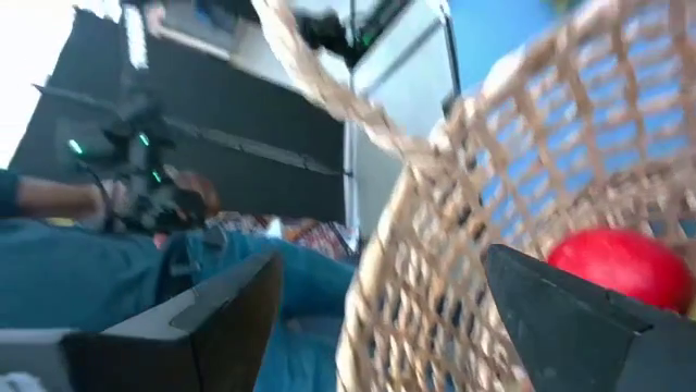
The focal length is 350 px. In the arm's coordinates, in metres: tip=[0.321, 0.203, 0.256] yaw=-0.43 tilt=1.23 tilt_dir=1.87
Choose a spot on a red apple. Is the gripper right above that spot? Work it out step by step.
Red apple: at (614, 267)
Where the gripper would land: (683, 301)
Gap right in the picture ≈ -0.019 m
Gap up in the picture ≈ 0.021 m
Picture right, in the arm's axes = (cos(yaw), sin(yaw)) = (cos(-0.43), sin(-0.43)) = (0.909, -0.417)
Picture up, in the arm's axes = (-sin(yaw), cos(yaw)) = (0.417, 0.909)
Move = gap right × picture right + gap up × picture up = -0.019 × (0.909, -0.417) + 0.021 × (0.417, 0.909) = (-0.009, 0.027) m
Target = tip + move = (0.321, 0.203) + (-0.009, 0.027) = (0.312, 0.230) m
Length of the move = √((-0.009)² + 0.027²) = 0.028 m
Lined up (within 0.02 m)? 0.028 ≥ 0.02, so no
